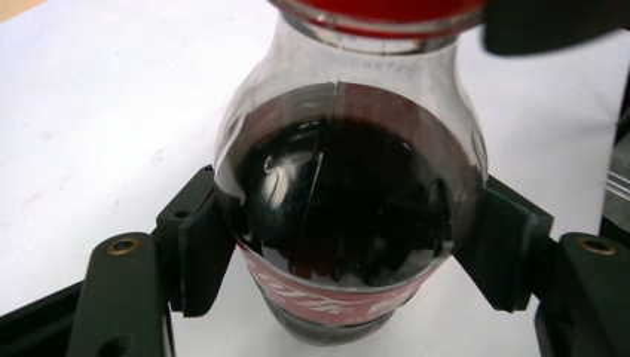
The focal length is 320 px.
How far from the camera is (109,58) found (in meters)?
0.273

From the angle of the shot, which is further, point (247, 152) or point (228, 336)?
point (228, 336)

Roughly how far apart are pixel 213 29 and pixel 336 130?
287 millimetres

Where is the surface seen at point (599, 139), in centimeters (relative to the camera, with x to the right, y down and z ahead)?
(23.0, -3.2, 25.9)

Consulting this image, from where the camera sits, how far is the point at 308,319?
3.81 inches

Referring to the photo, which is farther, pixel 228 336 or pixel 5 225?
pixel 5 225

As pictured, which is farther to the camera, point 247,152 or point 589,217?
point 589,217

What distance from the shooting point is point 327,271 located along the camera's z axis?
2.85 inches

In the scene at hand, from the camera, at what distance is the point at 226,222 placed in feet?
0.289

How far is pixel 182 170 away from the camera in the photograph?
0.220 metres

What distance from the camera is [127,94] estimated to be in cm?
25.3

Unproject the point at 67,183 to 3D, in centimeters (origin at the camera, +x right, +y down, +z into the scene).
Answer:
(-16.3, 0.3, 21.0)

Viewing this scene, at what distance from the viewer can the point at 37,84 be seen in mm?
253

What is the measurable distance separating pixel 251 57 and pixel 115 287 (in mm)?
258

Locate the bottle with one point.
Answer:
[349,216]

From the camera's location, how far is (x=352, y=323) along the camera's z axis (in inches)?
3.93

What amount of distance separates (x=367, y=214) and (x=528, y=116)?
10.45 inches

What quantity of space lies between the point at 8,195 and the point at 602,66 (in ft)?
1.637
